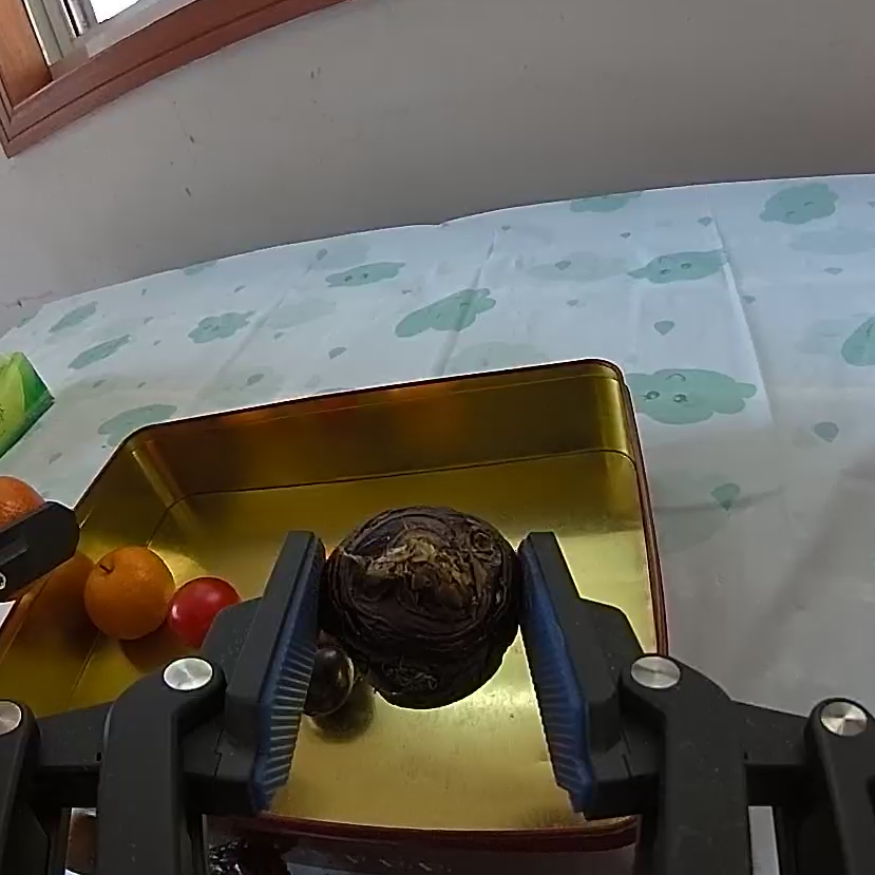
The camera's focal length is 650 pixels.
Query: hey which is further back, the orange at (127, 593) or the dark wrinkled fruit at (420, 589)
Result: the orange
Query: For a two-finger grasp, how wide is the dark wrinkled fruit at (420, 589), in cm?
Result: 4 centimetres
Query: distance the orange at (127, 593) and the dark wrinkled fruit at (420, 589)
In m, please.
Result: 0.19 metres
